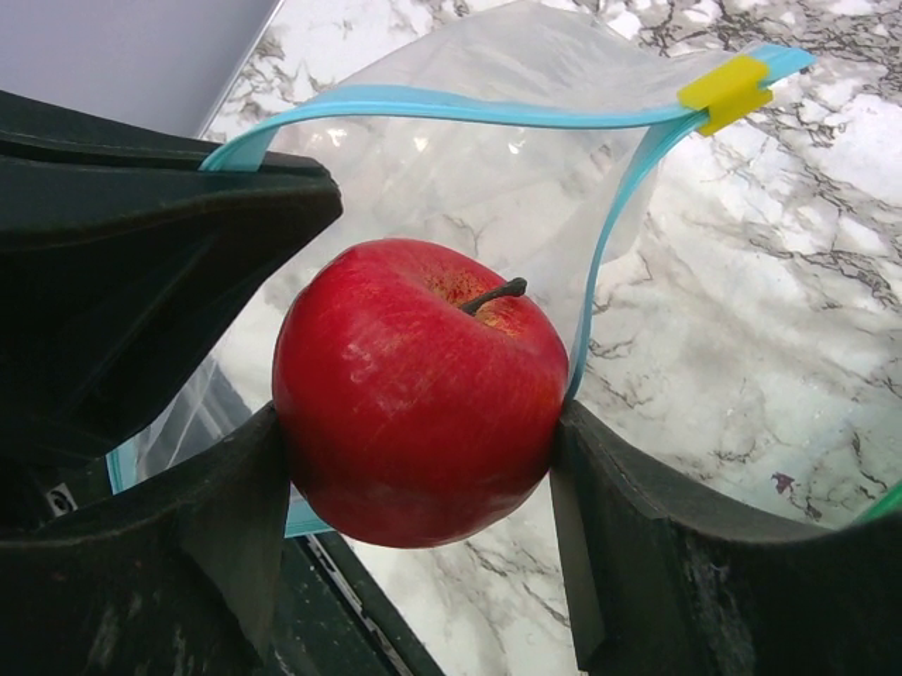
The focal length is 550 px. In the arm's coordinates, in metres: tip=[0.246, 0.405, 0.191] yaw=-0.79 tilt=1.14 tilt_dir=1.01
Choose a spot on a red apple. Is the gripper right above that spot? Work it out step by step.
Red apple: at (417, 400)
Going straight down, the gripper lands at: (433, 414)
Error right in the image ≈ 0.018 m (measured parallel to the ground, though from here the point appears left of the landing spot)
Error up in the image ≈ -0.001 m
Image right, in the arm's axes = (cos(yaw), sin(yaw)) = (cos(-0.79), sin(-0.79)) = (0.704, -0.710)
Image up, in the arm's axes = (-sin(yaw), cos(yaw)) = (0.710, 0.704)
Move = error right × image right + error up × image up = 0.018 × (0.704, -0.710) + (-0.001) × (0.710, 0.704) = (0.012, -0.013) m
Goal = tip + move = (0.246, 0.405) + (0.012, -0.013) = (0.258, 0.392) m
Length of the move = √(0.012² + (-0.013)²) = 0.018 m
Lined up (within 0.02 m)? 0.018 < 0.02, so yes
